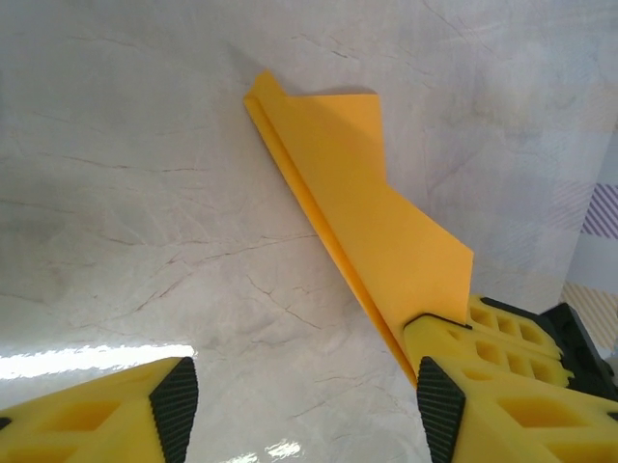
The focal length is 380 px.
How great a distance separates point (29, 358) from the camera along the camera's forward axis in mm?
108

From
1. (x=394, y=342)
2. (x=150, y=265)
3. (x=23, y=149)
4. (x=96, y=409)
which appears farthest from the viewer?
(x=394, y=342)

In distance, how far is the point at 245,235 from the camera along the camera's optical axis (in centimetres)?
15.1

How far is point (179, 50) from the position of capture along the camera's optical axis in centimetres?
11.7

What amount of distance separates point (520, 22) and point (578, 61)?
168mm

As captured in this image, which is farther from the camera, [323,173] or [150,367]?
[323,173]

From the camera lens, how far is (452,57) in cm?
22.2

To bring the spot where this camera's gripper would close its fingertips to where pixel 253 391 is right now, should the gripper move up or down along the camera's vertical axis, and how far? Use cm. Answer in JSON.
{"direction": "down", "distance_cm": 3.8}

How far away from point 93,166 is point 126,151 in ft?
0.03

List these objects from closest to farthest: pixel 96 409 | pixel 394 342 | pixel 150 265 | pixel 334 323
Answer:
1. pixel 96 409
2. pixel 150 265
3. pixel 394 342
4. pixel 334 323

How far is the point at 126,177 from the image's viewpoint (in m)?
0.12

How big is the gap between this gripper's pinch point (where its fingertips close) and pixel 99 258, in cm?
7.2

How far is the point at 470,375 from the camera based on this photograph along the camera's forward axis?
3.09 inches

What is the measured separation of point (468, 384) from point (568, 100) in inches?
17.07

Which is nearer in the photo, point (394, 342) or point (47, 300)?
point (47, 300)

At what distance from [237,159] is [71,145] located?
0.176ft

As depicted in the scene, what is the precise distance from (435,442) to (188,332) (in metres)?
0.10

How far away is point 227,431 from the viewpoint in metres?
0.17

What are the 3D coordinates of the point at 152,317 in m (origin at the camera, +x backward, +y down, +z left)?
(-0.132, 0.030, 0.053)

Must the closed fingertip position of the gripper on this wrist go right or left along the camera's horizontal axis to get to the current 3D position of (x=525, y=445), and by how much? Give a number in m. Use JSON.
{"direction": "right", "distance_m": 0.032}

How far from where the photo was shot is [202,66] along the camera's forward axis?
12.3 centimetres

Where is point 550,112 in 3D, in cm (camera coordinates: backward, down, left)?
(-36.3, -11.7, -23.9)

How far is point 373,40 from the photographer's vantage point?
17.4cm

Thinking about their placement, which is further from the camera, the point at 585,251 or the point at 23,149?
the point at 585,251

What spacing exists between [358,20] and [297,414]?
19.5cm

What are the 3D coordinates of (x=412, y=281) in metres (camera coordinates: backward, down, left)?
(-0.158, 0.020, -0.046)

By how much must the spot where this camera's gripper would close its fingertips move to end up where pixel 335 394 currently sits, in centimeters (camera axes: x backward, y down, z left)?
(-12.8, 5.9, -1.8)
